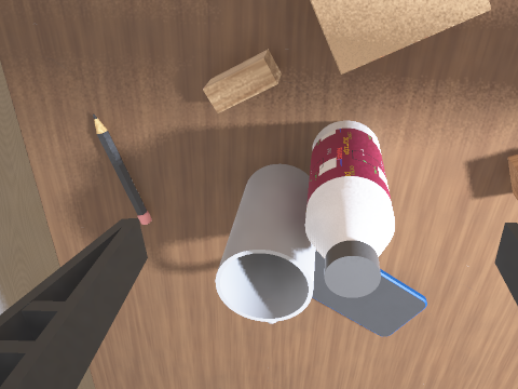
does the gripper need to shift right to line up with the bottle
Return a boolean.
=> True
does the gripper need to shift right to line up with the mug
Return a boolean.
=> False
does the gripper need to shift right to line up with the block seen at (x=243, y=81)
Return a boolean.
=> False
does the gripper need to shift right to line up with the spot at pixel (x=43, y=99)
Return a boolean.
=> False
